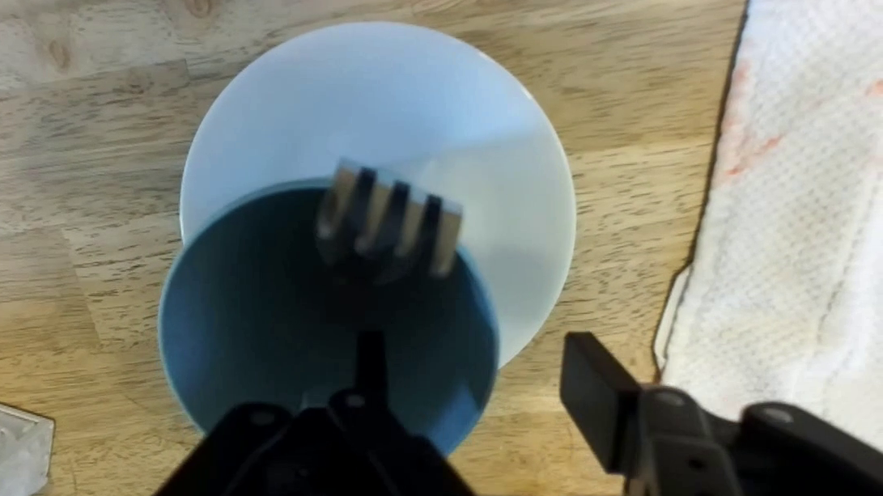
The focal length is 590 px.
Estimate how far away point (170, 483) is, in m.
0.099
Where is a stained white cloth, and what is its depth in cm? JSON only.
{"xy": [770, 337], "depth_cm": 27.6}
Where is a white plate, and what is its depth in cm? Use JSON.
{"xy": [377, 94], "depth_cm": 24.8}
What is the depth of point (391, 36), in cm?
23.6
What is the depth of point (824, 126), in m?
0.242
